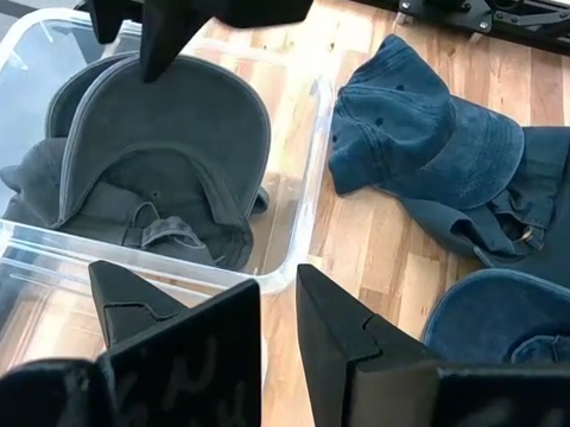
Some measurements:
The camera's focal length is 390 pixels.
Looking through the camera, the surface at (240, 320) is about 6.9 centimeters away.
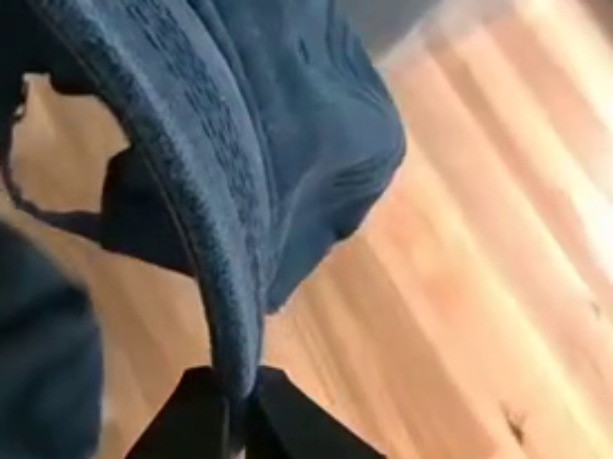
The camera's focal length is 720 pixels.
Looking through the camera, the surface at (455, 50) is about 47.3 centimeters away.
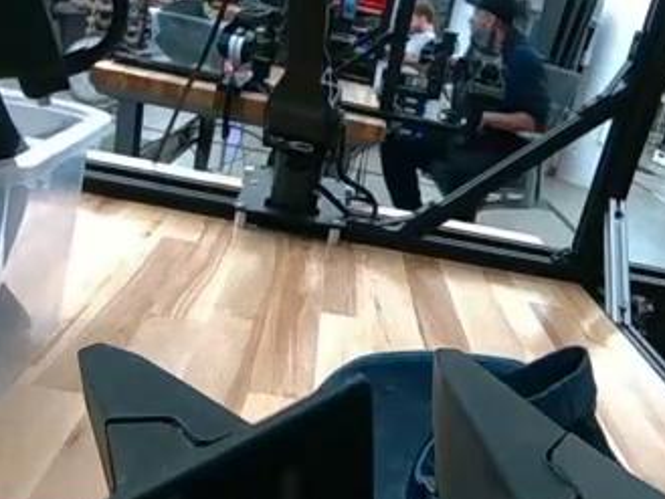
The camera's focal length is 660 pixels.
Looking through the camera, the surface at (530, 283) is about 77.3 centimeters away.
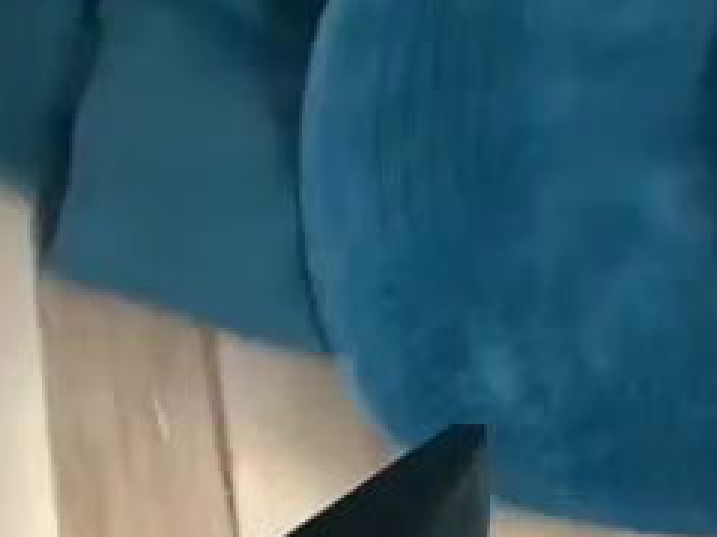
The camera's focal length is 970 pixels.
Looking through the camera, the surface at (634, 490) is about 17.9 centimeters away.
